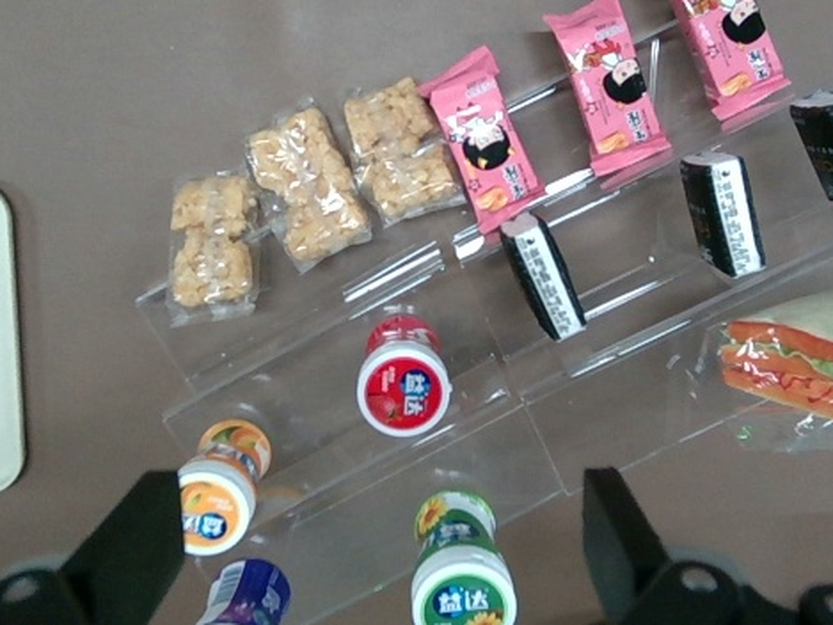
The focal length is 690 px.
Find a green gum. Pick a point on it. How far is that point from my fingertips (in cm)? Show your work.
Where the fingertips would meet: at (389, 475), depth ≈ 15.5 cm
Green gum: at (464, 579), depth ≈ 35.4 cm
Forward = object depth - fingertip depth = 35.4 - 15.5 = 19.9 cm
Right of the fingertips ≈ 2.6 cm
Down from the fingertips ≈ 12.3 cm
Distance = sqrt(forward^2 + right^2 + down^2) = sqrt(19.9^2 + 2.6^2 + 12.3^2) = 23.5 cm
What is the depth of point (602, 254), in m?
0.565
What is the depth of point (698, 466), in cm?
59.7
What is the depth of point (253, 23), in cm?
53.5
